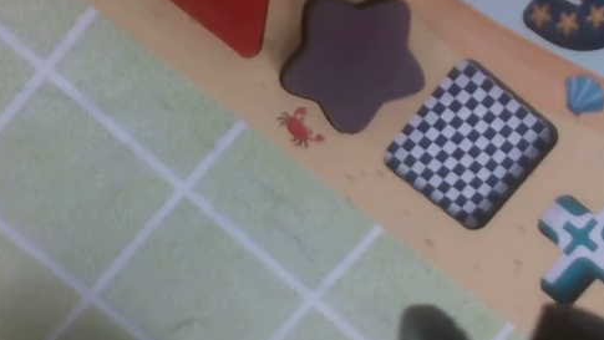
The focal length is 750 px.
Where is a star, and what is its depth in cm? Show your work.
Location: (354, 57)
Endpoints: (284, 62), (419, 65)
Span in the image = sqrt((419 - 284)**2 + (65 - 62)**2) = 135 px
Physical span ~ 3.7 cm
Distance = focal length * physical span / span in the image = 750 * 3.7 / 135 = 20.6 cm
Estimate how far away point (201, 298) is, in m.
0.221
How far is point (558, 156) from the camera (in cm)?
21.2
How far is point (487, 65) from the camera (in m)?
0.207
